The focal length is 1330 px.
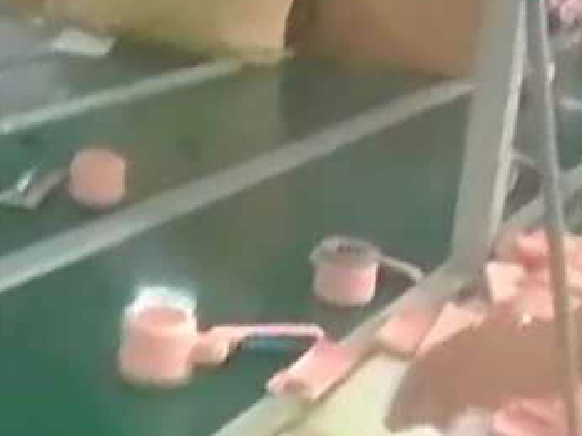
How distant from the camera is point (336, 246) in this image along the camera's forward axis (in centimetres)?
132.0

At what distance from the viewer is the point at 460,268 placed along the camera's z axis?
141.3 cm

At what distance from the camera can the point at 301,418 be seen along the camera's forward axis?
3.348ft

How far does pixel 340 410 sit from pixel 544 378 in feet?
0.61

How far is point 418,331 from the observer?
1216 millimetres

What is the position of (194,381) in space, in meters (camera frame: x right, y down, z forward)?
(-0.079, 0.136, 1.103)

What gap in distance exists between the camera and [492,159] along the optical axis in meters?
1.38

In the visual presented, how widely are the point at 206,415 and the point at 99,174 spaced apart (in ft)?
1.76

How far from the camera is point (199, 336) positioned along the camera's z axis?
1092mm

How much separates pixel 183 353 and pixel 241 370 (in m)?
0.06

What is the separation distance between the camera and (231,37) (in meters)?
2.55

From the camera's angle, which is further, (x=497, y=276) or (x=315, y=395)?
(x=497, y=276)

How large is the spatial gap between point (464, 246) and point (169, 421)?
42.5cm

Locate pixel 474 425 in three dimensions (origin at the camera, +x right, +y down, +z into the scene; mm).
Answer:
(145, 165, 1046)

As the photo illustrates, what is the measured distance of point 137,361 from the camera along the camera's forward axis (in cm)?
108.1

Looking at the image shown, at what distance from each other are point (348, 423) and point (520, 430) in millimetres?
142

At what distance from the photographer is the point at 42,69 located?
2648mm

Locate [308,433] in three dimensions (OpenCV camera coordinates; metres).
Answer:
(0.013, 0.163, 1.003)

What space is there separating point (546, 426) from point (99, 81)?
156.7 centimetres
